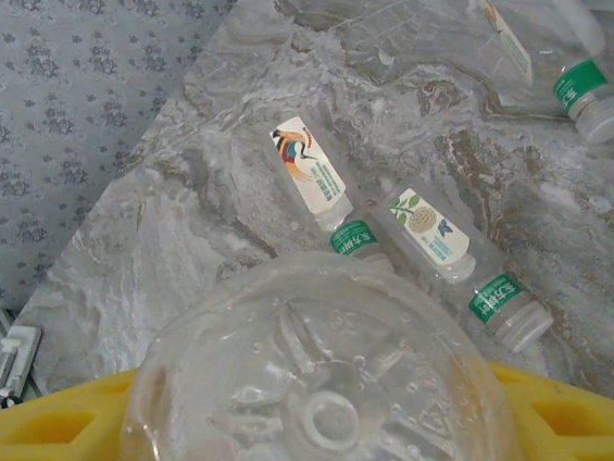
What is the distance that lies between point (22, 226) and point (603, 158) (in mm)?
771

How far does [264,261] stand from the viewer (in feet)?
1.601

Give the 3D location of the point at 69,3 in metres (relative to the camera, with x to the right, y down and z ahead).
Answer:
(-0.335, -0.319, 0.582)

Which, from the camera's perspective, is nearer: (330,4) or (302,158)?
(302,158)

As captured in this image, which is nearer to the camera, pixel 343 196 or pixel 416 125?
pixel 343 196

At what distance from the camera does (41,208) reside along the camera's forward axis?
0.672 meters

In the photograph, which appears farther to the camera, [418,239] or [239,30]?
[239,30]

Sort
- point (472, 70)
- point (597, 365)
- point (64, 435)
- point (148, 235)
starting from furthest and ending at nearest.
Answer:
point (148, 235) > point (472, 70) > point (597, 365) > point (64, 435)

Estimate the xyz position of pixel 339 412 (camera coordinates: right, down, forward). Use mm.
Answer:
(5, 30, 70)

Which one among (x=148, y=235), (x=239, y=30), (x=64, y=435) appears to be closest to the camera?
(x=64, y=435)

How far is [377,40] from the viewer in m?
0.534

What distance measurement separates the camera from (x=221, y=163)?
57.9cm

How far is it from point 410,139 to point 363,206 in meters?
0.090

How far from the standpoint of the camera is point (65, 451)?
5.9cm

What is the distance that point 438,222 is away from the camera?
35.1 centimetres

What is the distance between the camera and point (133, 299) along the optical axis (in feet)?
1.840

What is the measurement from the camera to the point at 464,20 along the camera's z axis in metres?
0.486

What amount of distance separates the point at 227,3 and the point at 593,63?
0.623 metres

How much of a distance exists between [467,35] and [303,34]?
233mm

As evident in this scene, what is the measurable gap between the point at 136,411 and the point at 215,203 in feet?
1.638

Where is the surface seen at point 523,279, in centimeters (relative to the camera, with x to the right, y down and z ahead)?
(18.4, 4.2, 36.2)

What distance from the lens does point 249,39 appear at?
0.654m

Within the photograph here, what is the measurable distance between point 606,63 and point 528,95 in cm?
6.8
